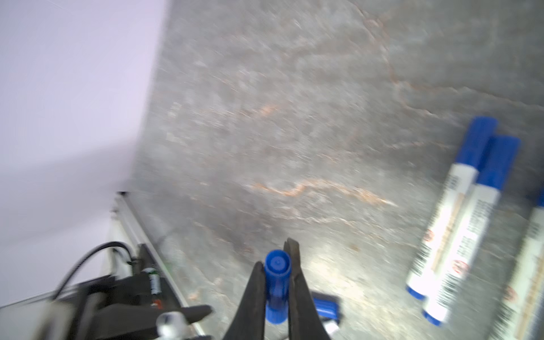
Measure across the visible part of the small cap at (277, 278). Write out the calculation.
Real size ≈ 3.6 cm
Edge pixels: (277, 249), (277, 324)
Apparent size = 324 - 249 = 75 px
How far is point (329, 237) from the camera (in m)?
0.204
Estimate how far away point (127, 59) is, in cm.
47.4
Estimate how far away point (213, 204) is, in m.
0.321
